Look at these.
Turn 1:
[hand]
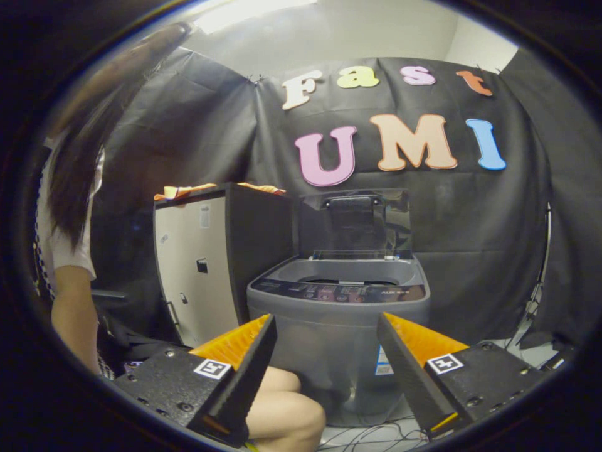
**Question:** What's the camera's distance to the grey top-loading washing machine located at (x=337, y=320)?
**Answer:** 33.6 centimetres.

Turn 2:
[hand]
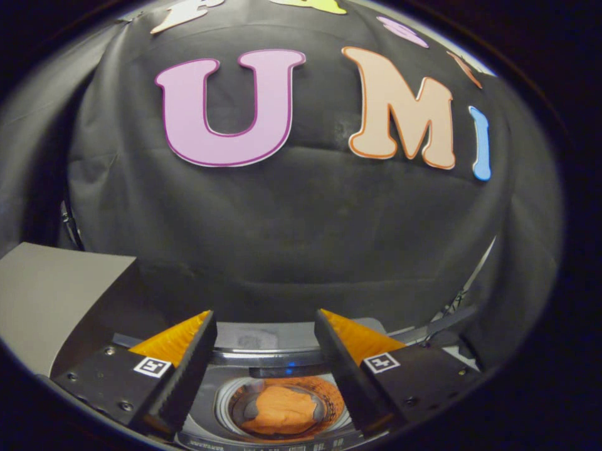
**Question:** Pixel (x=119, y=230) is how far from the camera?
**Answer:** 40.3 centimetres.

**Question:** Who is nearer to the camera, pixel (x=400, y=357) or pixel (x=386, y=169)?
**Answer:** Pixel (x=400, y=357).

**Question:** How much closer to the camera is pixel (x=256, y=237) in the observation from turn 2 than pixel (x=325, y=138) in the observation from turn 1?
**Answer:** 40.5 centimetres.

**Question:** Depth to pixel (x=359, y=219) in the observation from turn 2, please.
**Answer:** 46.1 centimetres.

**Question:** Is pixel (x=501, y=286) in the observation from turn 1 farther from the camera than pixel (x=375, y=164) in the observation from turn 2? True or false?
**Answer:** True.

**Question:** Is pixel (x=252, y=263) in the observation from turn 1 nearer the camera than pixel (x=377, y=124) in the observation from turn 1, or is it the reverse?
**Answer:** Pixel (x=252, y=263) in the observation from turn 1.

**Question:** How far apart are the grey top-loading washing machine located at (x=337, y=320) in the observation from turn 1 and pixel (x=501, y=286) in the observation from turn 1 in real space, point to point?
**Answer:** 85.5 centimetres.

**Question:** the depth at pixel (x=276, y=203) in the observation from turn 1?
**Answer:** 60.4 centimetres.

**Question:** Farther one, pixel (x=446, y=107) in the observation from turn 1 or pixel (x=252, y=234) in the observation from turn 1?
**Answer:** Pixel (x=446, y=107) in the observation from turn 1.

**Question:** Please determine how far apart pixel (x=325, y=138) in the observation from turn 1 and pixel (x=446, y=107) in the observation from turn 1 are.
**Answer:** 63.2 centimetres.

